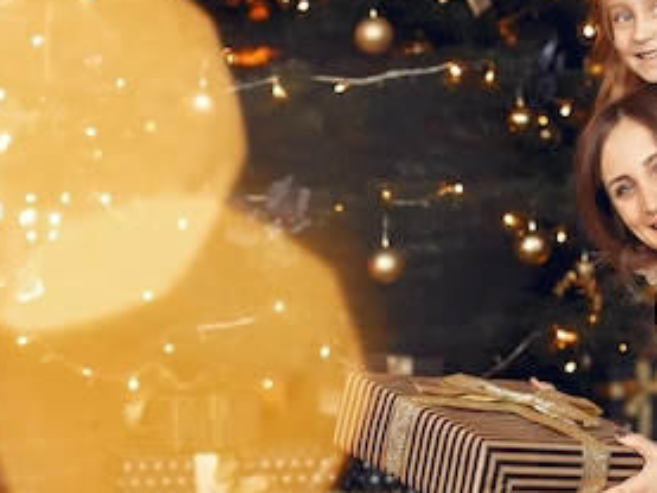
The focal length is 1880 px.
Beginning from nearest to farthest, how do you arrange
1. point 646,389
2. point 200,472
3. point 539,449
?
point 539,449
point 200,472
point 646,389

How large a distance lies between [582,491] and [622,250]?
419mm

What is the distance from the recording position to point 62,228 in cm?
429

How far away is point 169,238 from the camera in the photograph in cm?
417

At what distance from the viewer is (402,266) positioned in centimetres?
399

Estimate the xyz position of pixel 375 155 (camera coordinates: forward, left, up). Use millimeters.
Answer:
(4246, -107, 205)

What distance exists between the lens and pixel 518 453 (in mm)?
2235

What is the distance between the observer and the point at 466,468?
2246 millimetres

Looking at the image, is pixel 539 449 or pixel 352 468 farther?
pixel 352 468

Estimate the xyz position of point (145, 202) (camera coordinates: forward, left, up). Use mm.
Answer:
(4163, 402, 96)

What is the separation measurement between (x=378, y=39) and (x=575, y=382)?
4.80 ft

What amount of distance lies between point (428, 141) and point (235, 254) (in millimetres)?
557

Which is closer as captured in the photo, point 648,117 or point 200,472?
point 648,117

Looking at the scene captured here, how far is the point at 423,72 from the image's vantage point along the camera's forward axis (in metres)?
4.11

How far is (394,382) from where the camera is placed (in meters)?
2.48

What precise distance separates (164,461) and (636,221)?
1829mm

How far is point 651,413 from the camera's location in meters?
6.06

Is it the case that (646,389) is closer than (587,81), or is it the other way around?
(587,81)

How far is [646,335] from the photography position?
4364 mm

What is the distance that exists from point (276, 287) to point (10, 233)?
0.64 m

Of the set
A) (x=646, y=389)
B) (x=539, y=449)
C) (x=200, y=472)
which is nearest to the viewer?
(x=539, y=449)

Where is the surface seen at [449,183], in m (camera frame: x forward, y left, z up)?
(4.05, -0.26, 0.14)

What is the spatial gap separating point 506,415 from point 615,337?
6.24 ft
